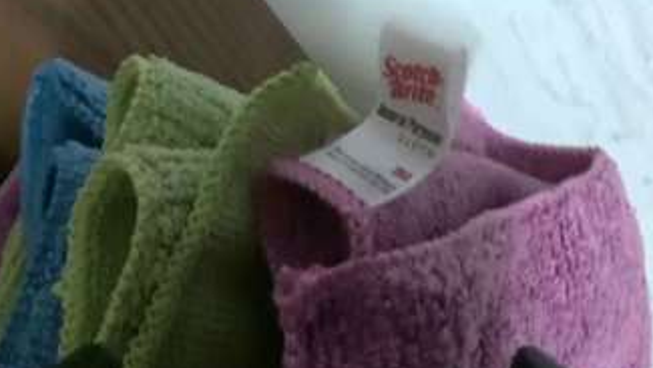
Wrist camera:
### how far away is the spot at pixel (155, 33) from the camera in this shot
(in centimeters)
23.3cm

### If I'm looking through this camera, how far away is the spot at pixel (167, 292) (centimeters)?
9.6cm

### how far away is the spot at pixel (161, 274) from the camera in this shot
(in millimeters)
96mm

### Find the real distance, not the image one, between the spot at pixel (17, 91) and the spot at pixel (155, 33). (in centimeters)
5.5cm

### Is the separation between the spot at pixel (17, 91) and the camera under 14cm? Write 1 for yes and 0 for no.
0

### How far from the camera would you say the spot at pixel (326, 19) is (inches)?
11.3in

